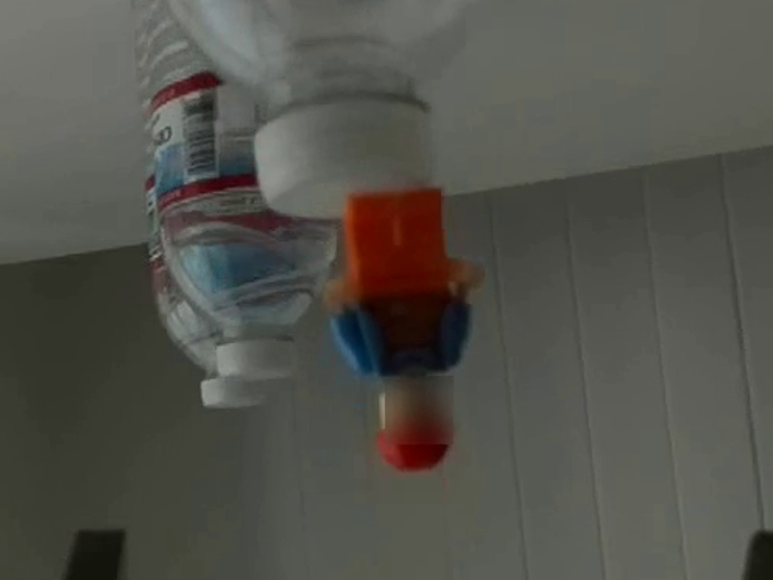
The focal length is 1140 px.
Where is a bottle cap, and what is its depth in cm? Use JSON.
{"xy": [345, 145], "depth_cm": 17.3}
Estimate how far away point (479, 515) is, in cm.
122.0
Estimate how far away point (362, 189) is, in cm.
17.8
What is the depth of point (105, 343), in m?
1.341
